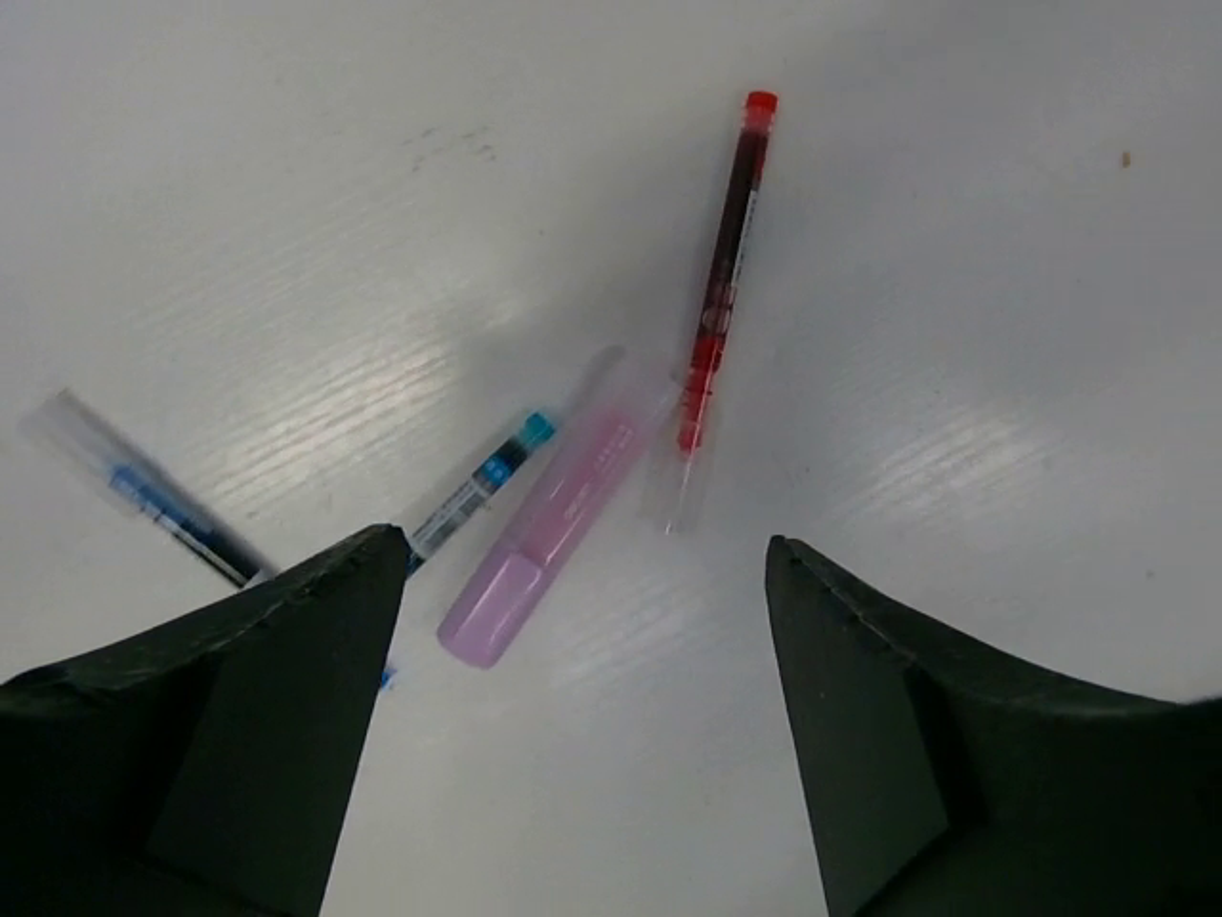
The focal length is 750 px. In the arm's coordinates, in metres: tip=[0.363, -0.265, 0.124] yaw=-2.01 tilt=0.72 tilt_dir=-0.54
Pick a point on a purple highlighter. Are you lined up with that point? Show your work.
Purple highlighter: at (608, 434)
Where the gripper would land if lowered vertically: (567, 464)
Gap right in the picture ≈ 0.013 m
Gap up in the picture ≈ 0.010 m
Picture right, in the arm's axes = (cos(yaw), sin(yaw)) = (cos(-2.01), sin(-2.01)) = (-0.425, -0.905)
Picture up, in the arm's axes = (-sin(yaw), cos(yaw)) = (0.905, -0.425)
Move = gap right × picture right + gap up × picture up = 0.013 × (-0.425, -0.905) + 0.010 × (0.905, -0.425) = (0.004, -0.016) m
Goal = tip + move = (0.363, -0.265) + (0.004, -0.016) = (0.367, -0.281) m
Length of the move = √(0.004² + (-0.016)²) = 0.016 m
Lined up (within 0.02 m)? 0.016 < 0.02, so yes
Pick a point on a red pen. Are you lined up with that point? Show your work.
Red pen: at (760, 104)
Where the gripper would land if lowered vertically: (567, 464)
Gap right in the picture ≈ 0.058 m
Gap up in the picture ≈ 0.112 m
Picture right, in the arm's axes = (cos(yaw), sin(yaw)) = (cos(-2.01), sin(-2.01)) = (-0.425, -0.905)
Picture up, in the arm's axes = (-sin(yaw), cos(yaw)) = (0.905, -0.425)
Move = gap right × picture right + gap up × picture up = 0.058 × (-0.425, -0.905) + 0.112 × (0.905, -0.425) = (0.077, -0.100) m
Goal = tip + move = (0.363, -0.265) + (0.077, -0.100) = (0.440, -0.365) m
Length of the move = √(0.077² + (-0.100)²) = 0.126 m
Lined up (within 0.02 m)? 0.126 ≥ 0.02, so no
